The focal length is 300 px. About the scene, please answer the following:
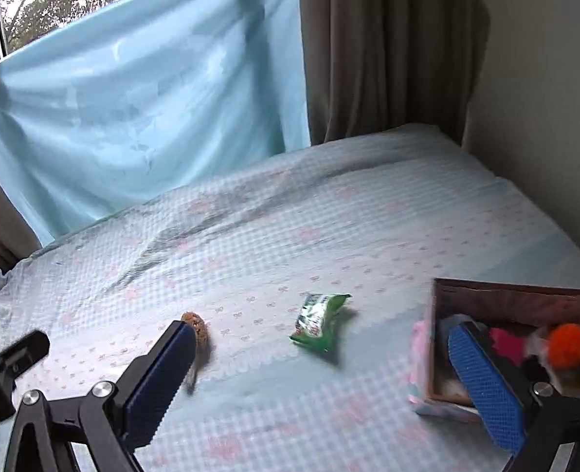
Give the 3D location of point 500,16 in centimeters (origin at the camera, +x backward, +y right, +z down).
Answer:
(-51.4, 57.5, -63.8)

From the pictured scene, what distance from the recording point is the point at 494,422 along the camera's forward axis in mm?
62

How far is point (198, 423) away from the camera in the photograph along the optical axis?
37.3 centimetres

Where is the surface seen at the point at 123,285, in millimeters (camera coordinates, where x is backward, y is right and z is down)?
(-589, -375, 107)

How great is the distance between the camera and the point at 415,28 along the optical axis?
2.260 feet

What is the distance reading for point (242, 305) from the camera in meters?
0.52

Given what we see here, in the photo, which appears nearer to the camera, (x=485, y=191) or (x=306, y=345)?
(x=306, y=345)

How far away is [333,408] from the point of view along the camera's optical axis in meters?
0.37

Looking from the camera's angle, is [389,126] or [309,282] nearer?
[309,282]

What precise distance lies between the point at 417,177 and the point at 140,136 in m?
0.85

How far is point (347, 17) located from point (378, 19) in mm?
114

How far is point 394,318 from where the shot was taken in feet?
1.48

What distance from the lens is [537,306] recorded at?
329 mm

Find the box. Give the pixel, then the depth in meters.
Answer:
[515, 291], 0.331 meters

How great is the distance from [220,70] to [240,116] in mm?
174

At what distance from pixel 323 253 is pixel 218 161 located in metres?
0.62

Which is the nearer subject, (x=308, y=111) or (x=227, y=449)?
(x=227, y=449)

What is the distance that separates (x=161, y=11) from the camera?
63.0cm
